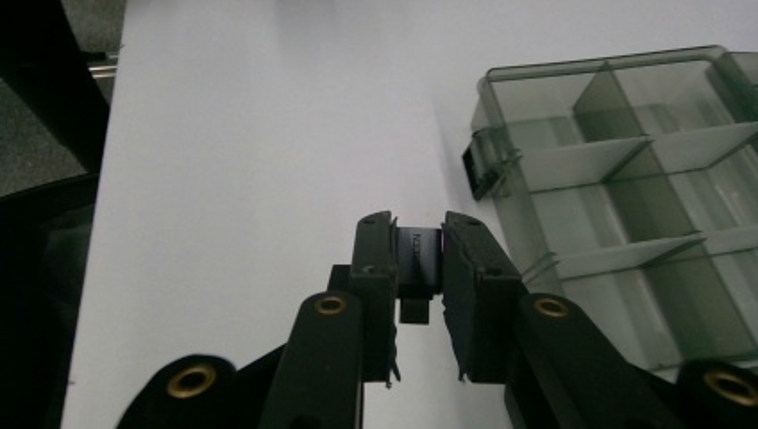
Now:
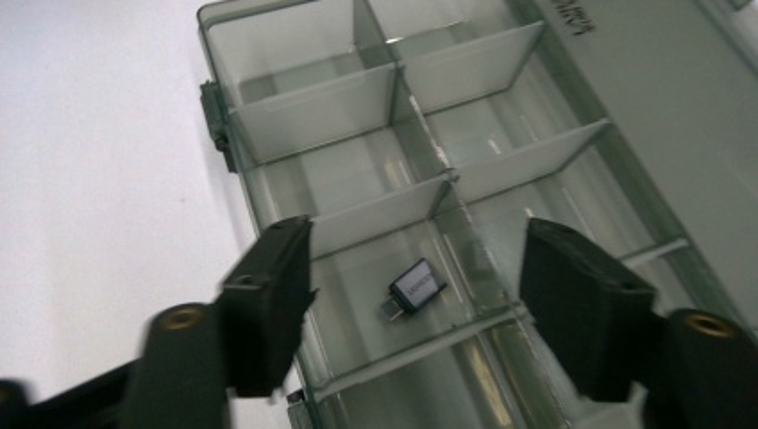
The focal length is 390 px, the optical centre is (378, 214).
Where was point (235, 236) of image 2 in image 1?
hidden
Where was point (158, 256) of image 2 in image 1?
hidden
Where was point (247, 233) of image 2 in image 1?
hidden
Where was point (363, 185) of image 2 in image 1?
[578, 228]
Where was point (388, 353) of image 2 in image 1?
hidden
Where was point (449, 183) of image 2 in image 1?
[696, 241]
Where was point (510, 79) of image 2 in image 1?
[714, 161]
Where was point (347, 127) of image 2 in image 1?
[573, 179]
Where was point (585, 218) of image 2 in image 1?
out of view
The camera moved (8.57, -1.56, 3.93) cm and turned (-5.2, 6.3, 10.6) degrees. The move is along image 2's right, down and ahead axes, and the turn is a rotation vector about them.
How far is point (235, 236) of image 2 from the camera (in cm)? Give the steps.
In image 1: hidden, so can't triangulate
Depth by eye ≈ 16.3 cm
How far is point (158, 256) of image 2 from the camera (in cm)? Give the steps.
In image 1: hidden, so can't triangulate
Depth by eye ≈ 15.9 cm
